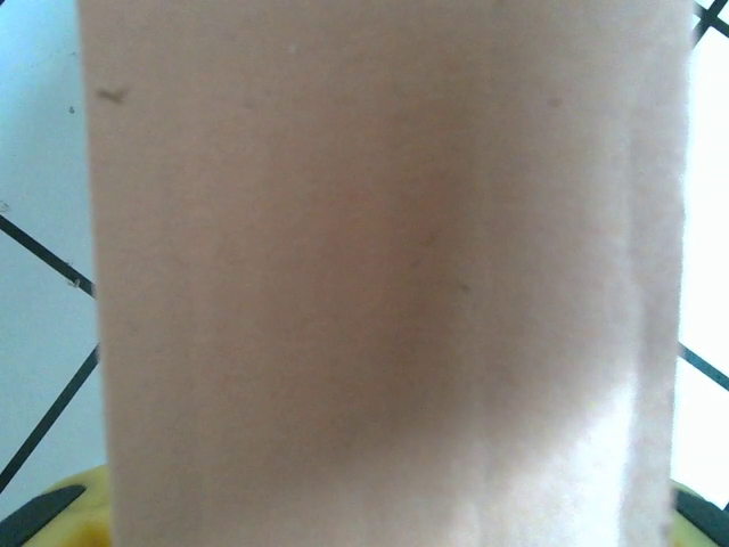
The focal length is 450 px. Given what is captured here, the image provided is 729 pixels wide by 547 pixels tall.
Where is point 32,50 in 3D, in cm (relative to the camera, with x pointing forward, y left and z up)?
(15.2, 11.3, 7.7)

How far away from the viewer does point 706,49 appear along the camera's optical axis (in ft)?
0.50

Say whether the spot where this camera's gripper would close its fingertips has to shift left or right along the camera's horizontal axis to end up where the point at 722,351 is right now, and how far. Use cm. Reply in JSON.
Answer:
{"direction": "right", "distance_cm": 11.9}

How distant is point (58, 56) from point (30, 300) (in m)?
0.08

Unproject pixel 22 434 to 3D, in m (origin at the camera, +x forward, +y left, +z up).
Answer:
(0.148, 0.113, -0.053)

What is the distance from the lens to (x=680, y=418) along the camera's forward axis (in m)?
0.15

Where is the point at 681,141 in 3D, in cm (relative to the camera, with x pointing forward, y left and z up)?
(15.0, -10.7, 4.5)

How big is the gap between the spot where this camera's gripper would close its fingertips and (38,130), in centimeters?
15.1

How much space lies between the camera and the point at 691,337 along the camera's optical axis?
150 mm

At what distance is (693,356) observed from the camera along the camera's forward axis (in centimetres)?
14.9

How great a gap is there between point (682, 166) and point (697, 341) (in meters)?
0.06

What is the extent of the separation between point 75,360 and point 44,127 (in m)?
0.08

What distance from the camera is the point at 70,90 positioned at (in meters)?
0.15

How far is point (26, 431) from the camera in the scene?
0.15 meters

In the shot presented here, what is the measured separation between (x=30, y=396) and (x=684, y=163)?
0.23m

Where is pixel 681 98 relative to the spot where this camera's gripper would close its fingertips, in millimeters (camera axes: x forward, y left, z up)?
(56, -106, 94)

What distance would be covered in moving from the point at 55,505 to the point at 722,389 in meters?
0.18

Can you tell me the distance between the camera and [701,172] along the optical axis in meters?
0.15

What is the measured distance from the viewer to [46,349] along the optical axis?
14.9cm

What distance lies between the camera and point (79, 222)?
151mm

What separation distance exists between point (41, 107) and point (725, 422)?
25.3cm
